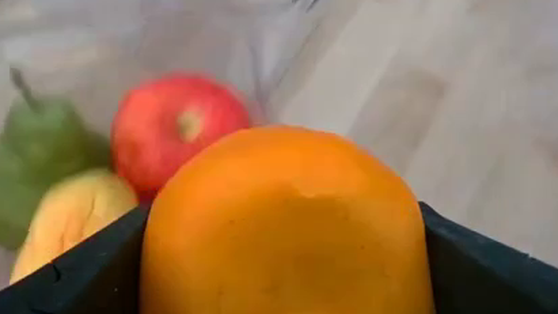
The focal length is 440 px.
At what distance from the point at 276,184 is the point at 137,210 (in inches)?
1.55

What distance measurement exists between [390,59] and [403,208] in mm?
290

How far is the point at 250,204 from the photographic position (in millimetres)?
77

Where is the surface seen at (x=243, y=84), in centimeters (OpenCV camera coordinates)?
(-2.7, -5.3, 32.4)

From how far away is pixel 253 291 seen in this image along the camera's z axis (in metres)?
0.076

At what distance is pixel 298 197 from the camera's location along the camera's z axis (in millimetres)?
78

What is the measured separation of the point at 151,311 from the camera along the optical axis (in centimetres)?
8.2

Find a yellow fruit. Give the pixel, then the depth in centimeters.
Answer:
[71,227], 15.9 centimeters

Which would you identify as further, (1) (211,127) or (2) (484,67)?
(2) (484,67)

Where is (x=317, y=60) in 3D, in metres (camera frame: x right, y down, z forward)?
(0.028, -0.075, 0.345)

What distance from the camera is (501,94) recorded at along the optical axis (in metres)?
0.354

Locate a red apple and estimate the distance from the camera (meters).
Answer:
[178,125], 0.204 meters

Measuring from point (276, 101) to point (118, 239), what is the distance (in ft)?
0.811

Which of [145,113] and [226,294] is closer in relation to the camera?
[226,294]

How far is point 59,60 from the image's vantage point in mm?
310

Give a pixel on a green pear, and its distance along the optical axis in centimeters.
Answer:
(34,166), 18.9 centimeters

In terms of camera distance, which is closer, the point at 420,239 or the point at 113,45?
the point at 420,239

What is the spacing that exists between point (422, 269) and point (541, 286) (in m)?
0.023

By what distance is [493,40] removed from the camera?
38.0cm

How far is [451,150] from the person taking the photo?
1.061 ft
